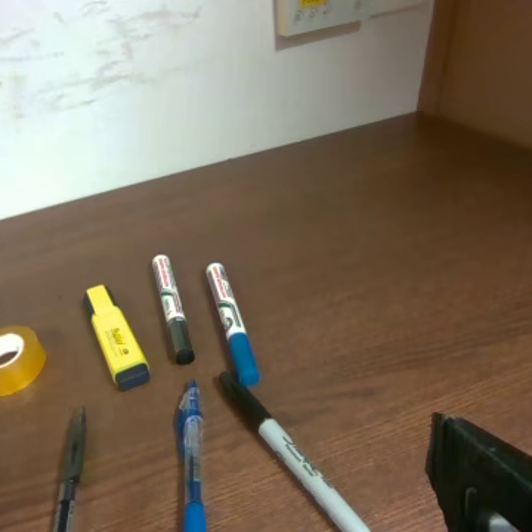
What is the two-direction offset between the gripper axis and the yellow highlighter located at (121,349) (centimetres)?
left by 5.8 cm, down by 12.8 cm
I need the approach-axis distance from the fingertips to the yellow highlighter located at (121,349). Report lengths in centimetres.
21.7 cm
